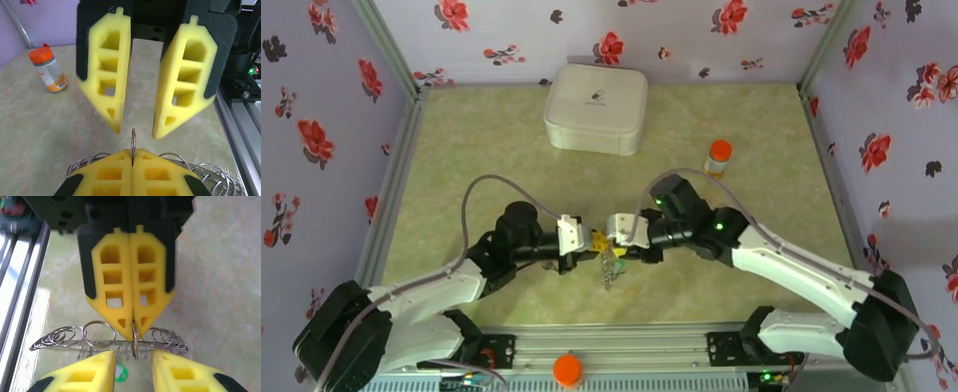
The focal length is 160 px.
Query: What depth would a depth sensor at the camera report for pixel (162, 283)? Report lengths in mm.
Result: 94 mm
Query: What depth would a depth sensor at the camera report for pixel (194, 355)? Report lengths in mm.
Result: 273 mm
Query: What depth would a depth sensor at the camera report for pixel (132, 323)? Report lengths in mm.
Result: 96 mm
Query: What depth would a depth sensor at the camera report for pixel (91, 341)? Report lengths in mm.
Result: 244 mm
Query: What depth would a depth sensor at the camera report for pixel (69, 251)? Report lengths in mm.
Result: 303 mm
